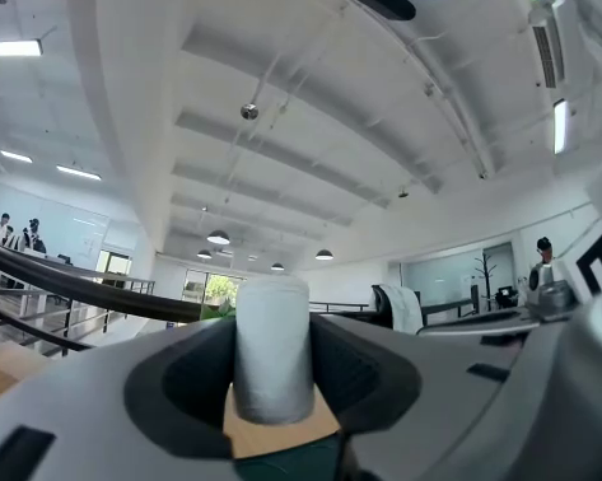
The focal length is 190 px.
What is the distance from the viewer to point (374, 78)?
1.896 m

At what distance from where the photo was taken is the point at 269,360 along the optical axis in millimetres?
85

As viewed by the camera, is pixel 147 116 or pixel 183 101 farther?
pixel 183 101

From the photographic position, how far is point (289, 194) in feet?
15.748

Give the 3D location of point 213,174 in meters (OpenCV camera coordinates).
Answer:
(-2.011, -1.516, 3.961)

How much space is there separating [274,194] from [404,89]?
3577 millimetres

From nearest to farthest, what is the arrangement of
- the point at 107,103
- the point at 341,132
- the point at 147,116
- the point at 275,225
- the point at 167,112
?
the point at 107,103
the point at 147,116
the point at 167,112
the point at 341,132
the point at 275,225

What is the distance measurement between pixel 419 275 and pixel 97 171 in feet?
27.797

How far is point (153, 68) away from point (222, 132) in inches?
68.32

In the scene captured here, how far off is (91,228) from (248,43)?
4947 mm

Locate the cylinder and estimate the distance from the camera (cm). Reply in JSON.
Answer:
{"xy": [273, 346], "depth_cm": 8.7}

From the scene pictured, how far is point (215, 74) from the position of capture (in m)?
1.803

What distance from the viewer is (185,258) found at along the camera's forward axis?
5.426 metres

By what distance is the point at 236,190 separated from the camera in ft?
14.049

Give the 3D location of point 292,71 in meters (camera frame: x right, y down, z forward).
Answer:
(-0.033, -2.072, 1.865)

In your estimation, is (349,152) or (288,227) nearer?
(349,152)

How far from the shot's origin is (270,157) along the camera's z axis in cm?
330.3

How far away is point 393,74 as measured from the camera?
180.7cm
